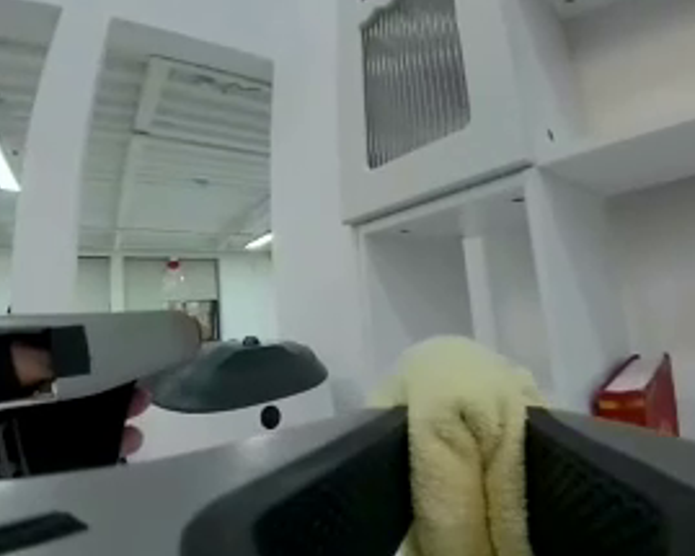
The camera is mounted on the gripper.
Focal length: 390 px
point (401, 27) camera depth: 472mm.
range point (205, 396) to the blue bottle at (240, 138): Can't see any blue bottle.
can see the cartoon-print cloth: No.
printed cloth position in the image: No printed cloth in view.
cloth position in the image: (466, 526)
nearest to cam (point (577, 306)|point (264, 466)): Point (264, 466).
